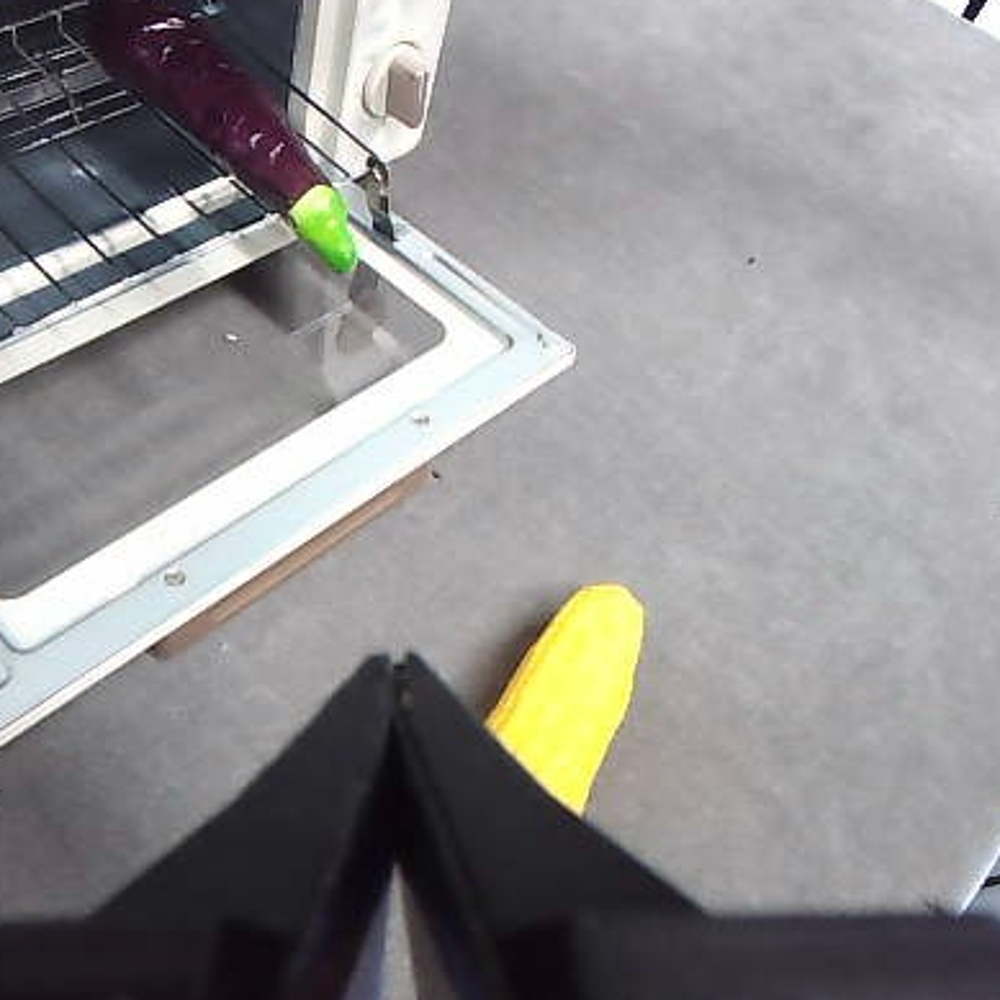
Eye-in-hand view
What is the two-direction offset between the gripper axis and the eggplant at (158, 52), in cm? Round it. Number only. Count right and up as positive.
(-10, 6)

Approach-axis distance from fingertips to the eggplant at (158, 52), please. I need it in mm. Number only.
412

